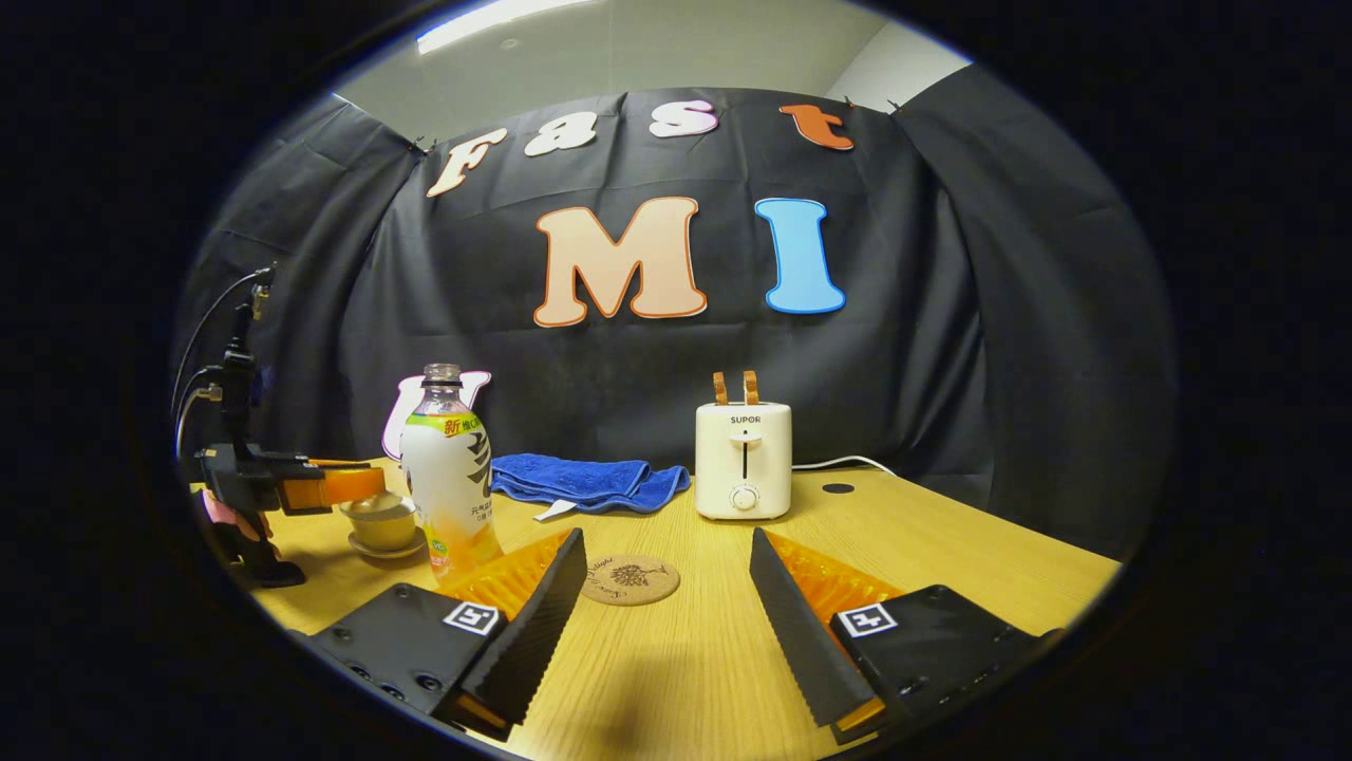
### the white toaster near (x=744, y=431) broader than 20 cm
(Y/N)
N

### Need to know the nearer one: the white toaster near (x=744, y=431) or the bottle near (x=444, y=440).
the bottle

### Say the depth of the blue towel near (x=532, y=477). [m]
around 0.515 m

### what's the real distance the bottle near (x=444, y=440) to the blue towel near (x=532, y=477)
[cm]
around 37.1 cm

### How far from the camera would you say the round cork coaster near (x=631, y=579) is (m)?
around 0.272 m

